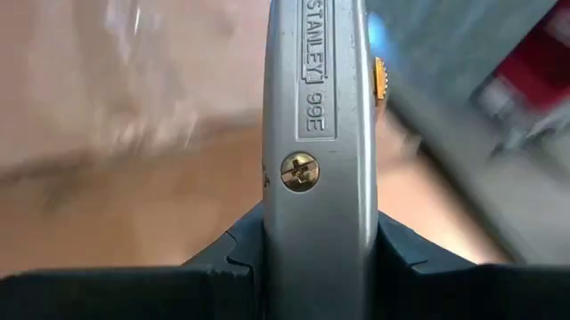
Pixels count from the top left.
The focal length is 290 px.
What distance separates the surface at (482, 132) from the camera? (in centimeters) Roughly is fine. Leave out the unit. 161
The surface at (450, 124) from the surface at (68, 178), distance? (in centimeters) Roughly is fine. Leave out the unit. 176
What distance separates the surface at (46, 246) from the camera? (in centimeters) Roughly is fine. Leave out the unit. 23
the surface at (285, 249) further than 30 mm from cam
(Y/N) Y
